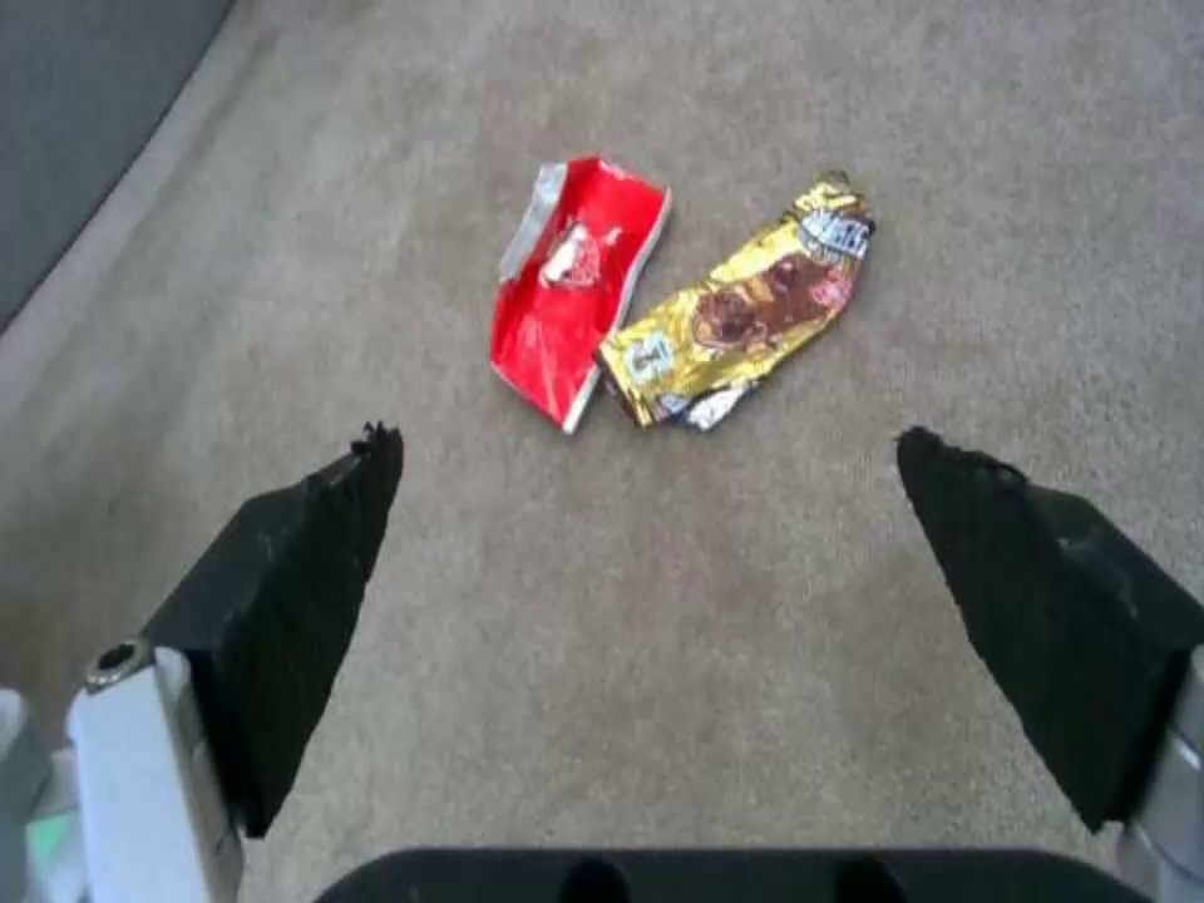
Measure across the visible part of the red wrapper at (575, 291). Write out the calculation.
Actual span ≈ 8.4 cm
Edge pixels: (505, 263), (624, 312)
Apparent span = √((624 - 505)² + (312 - 263)²) = 129 px
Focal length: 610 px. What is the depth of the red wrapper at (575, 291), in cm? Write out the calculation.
Distance = focal length · actual span / apparent span = 610 · 8.4 / 129 = 39.7 cm
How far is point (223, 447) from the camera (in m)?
0.482
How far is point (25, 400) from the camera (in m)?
0.578
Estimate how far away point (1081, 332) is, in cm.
33.8
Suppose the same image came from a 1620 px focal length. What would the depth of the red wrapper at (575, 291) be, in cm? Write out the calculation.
Distance = focal length · actual span / apparent span = 1620 · 8.4 / 129 = 105.5 cm
